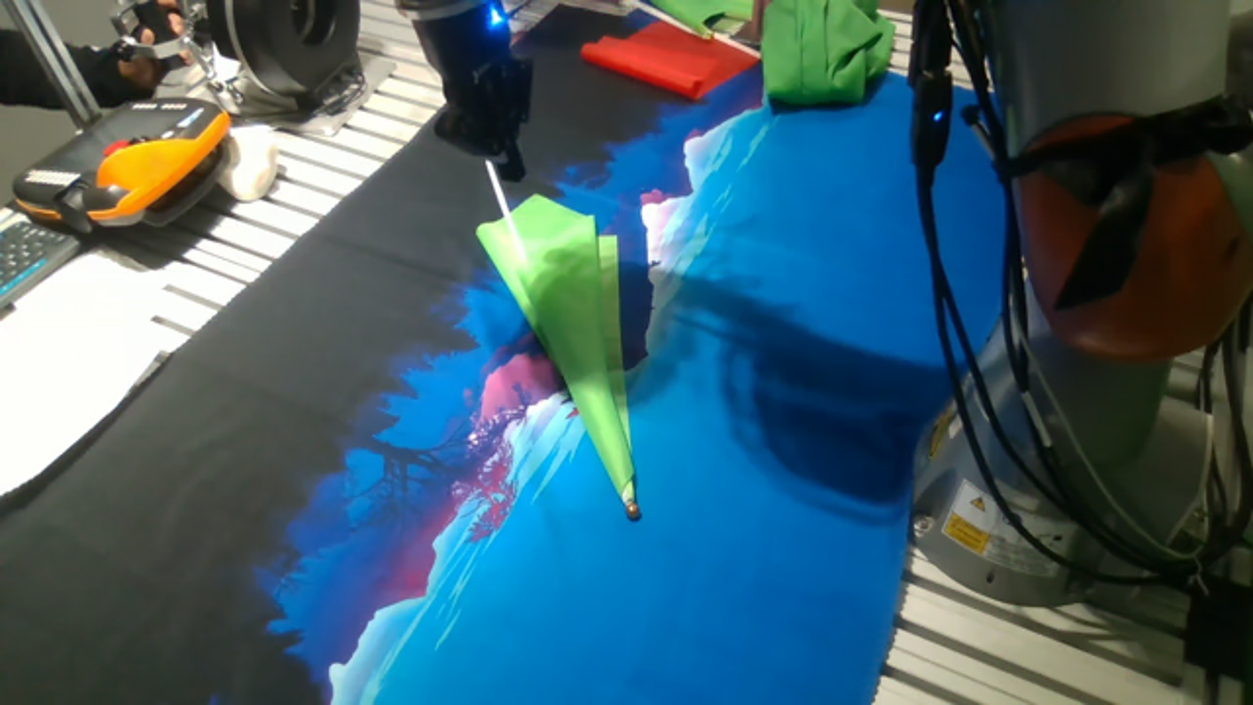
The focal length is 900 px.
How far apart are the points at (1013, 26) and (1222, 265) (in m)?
0.165
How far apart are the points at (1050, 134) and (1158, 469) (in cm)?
30.3
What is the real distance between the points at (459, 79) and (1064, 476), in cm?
55.6
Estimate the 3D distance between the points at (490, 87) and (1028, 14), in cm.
43.2
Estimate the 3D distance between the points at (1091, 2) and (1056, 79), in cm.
4.1
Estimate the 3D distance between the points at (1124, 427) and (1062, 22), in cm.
31.5
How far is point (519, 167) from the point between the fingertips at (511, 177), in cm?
1.3
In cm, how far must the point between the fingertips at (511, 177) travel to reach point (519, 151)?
2.7
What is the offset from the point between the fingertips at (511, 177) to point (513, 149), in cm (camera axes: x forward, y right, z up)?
-2.0, 0.4, 2.1
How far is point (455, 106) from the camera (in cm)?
74.1
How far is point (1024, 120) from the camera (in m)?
0.496
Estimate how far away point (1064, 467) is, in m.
0.651
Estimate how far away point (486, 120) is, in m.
0.780
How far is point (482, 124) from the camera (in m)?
0.779
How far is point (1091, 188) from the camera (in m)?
0.476
